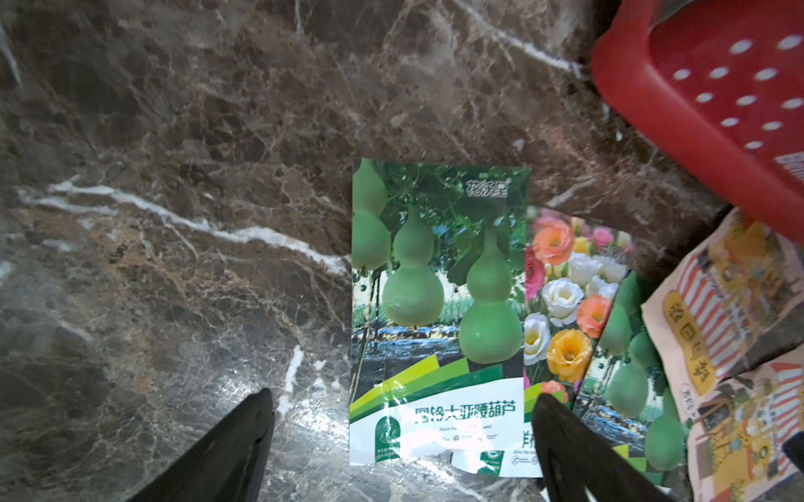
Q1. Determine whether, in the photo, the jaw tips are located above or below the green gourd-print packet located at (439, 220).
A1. Below.

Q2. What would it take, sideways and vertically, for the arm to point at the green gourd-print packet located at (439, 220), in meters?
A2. Right 0.026 m and up 0.022 m.

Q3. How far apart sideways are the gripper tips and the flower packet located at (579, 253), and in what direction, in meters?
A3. Right 0.131 m.

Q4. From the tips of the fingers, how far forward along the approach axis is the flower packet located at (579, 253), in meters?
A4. Around 0.119 m.

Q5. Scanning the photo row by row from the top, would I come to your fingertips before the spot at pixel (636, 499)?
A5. Yes.

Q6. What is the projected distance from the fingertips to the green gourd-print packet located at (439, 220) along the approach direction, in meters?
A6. Around 0.107 m.

